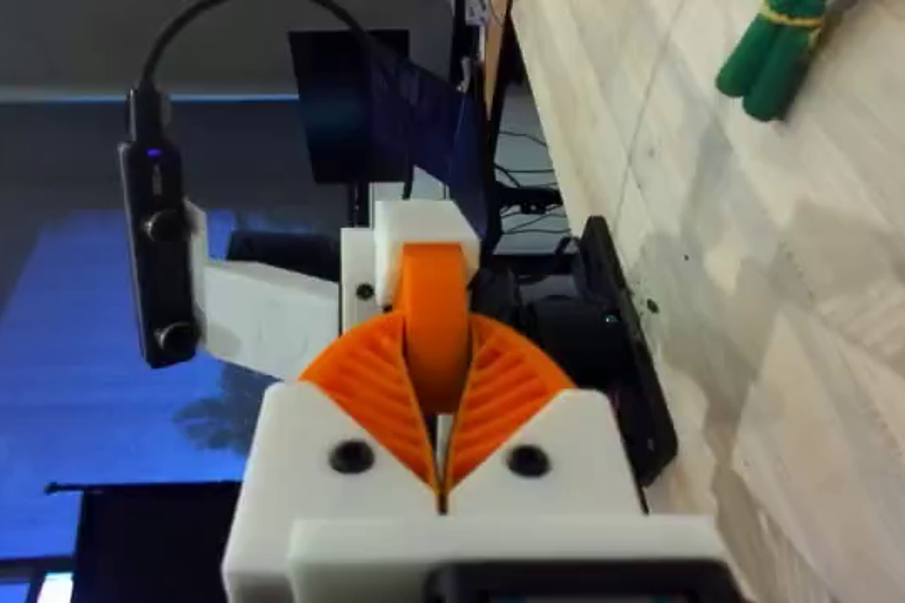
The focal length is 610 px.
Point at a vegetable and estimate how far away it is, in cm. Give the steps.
Position in the image: (771, 59)
Endpoints: (745, 32), (807, 69)
Size in the image = √((807 − 745)² + (69 − 32)²) = 72 px
Physical size ≈ 3.0 cm
Depth = focal length × physical size ÷ size in the image = 610 × 3.0 ÷ 72 = 25.4 cm
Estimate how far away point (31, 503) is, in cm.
220.9
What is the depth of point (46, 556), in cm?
213.5
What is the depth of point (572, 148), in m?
0.562
